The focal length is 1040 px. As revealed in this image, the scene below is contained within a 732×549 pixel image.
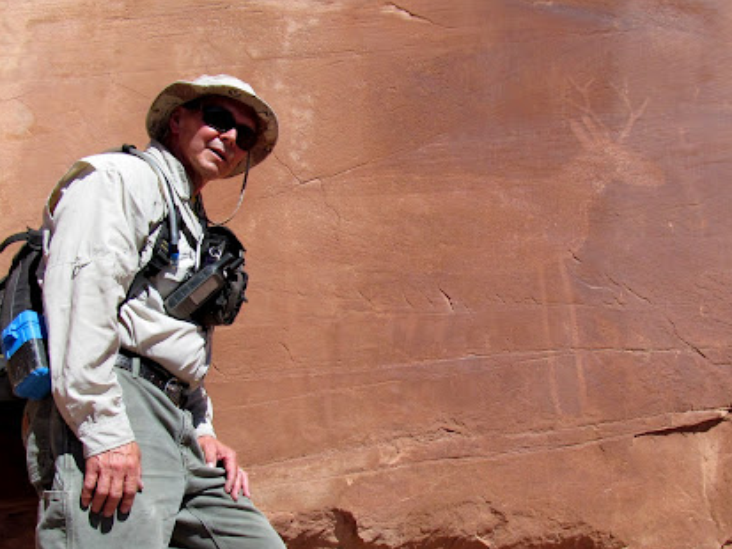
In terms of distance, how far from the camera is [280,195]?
105 inches

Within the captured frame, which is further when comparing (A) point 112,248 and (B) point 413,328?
(B) point 413,328

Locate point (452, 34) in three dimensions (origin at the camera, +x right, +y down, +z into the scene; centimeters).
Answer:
(24, -67, 293)

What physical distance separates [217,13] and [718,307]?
165 cm

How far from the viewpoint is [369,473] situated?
2.63m

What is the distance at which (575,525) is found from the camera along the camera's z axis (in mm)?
2797

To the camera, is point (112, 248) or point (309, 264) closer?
point (112, 248)

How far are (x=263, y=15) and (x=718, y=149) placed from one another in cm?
142

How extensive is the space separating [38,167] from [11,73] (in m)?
0.23

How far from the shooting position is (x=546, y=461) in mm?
2792

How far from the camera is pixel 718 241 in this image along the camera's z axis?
307 cm

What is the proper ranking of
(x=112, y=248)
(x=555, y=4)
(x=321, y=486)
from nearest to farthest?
(x=112, y=248) < (x=321, y=486) < (x=555, y=4)

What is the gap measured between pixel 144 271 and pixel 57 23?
0.87 metres

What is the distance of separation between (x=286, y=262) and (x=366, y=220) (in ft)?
0.83

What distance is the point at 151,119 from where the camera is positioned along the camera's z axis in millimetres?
2293

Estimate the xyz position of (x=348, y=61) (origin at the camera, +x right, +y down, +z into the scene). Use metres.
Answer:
(-0.05, -0.57, 2.82)

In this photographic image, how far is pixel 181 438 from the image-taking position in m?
2.07

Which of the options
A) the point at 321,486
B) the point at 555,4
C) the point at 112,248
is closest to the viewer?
the point at 112,248

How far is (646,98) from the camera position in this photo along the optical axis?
3099mm

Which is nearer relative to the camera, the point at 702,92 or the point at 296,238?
the point at 296,238

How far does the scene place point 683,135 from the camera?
3.11m

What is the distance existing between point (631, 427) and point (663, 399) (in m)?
0.14

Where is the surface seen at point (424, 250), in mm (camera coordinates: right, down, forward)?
(157, -64, 2789)
